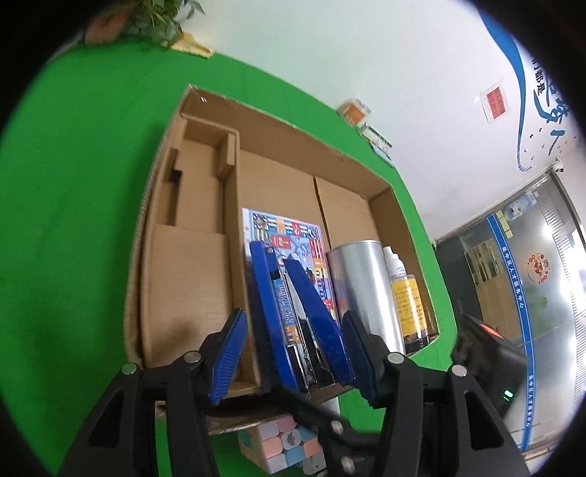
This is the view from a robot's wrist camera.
**Need the closer of the spot at pixel (324, 68) and the spot at pixel (402, 132) to the camera.**
spot at pixel (324, 68)

**Which is the more distant of the spot at pixel (460, 253) and the spot at pixel (364, 286)?**
spot at pixel (460, 253)

**Tell me how far into the scene the spot at pixel (360, 109) sits, measured from the camera. Use m. Just the number.**
0.746

